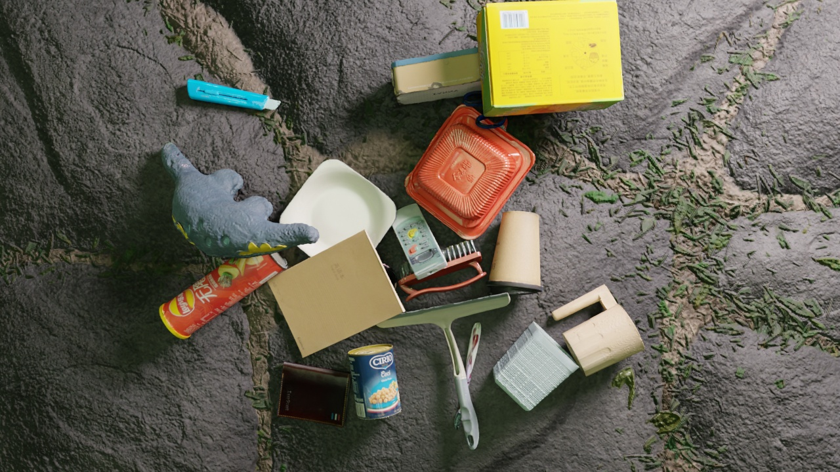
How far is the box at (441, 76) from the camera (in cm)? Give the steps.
Opposite edges: (392, 84), (479, 70)
Physical size parallel to the image plane: about 14.6 cm
Size in pixels = sqrt((479 - 392)^2 + (84 - 70)^2) = 88 px
Focal length: about 600 px
Depth = focal length * physical size / size in pixels = 600 * 14.6 / 88 = 99.5 cm
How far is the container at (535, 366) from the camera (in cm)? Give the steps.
Opposite edges: (506, 394), (557, 342)
Physical size parallel to the image plane: about 11.9 cm
Size in pixels = sqrt((557 - 506)^2 + (394 - 342)^2) = 73 px
Depth = focal length * physical size / size in pixels = 600 * 11.9 / 73 = 97.8 cm
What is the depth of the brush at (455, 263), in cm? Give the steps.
Opposite edges: (401, 289), (481, 253)
Physical size parallel to the image plane: about 14.6 cm
Size in pixels = sqrt((481 - 401)^2 + (289 - 253)^2) = 88 px
Depth = focal length * physical size / size in pixels = 600 * 14.6 / 88 = 99.5 cm
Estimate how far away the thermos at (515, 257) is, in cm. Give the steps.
Opposite edges: (515, 210), (515, 293)
Physical size parallel to the image plane: about 13.7 cm
Size in pixels = 293 - 210 = 83 px
Depth = focal length * physical size / size in pixels = 600 * 13.7 / 83 = 99.0 cm
